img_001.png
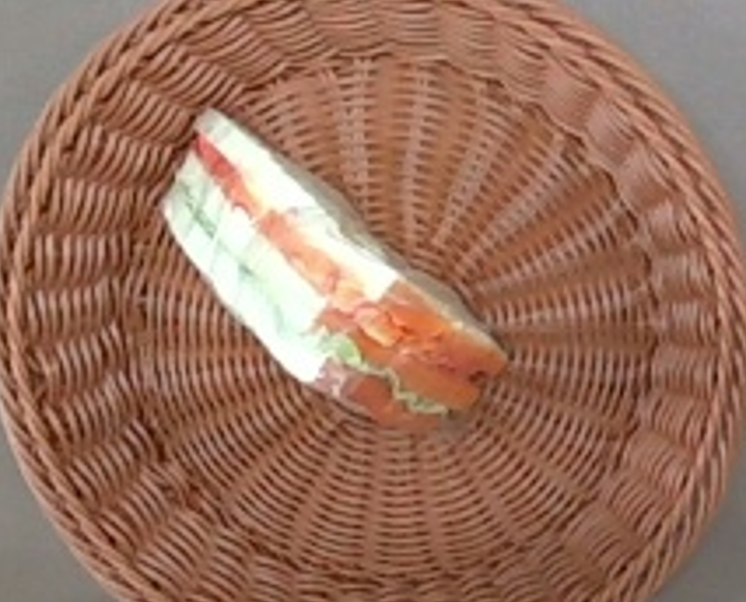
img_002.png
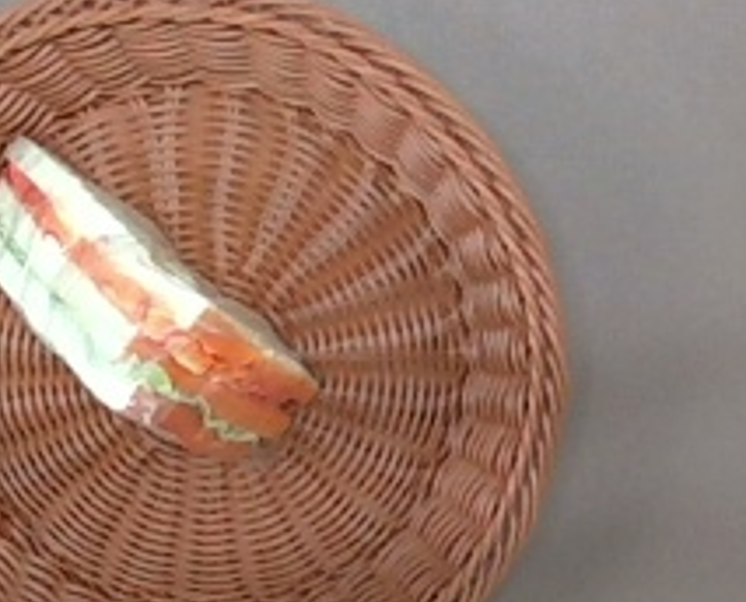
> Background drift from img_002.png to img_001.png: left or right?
Right
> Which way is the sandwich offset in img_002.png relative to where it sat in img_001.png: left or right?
Left
